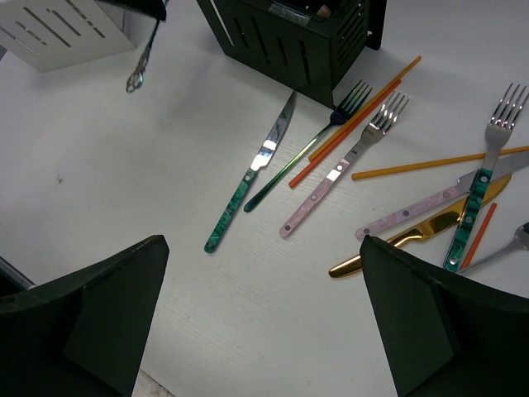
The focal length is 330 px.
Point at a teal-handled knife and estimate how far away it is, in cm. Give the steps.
Pixel: (273, 141)
Edge pixels: (207, 252), (295, 102)
Size in pixels = √((295 - 207)² + (252 - 102)²) = 174 px
Physical size ≈ 22.0 cm
Distance from the camera = focal length × physical size / size in pixels = 330 × 22.0 / 174 = 41.7 cm
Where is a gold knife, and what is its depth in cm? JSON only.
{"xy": [445, 218], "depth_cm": 33.6}
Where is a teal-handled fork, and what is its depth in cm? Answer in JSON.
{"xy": [353, 101], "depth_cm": 40.0}
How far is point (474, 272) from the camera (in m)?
0.319
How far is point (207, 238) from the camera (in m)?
0.399
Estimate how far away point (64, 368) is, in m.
0.075
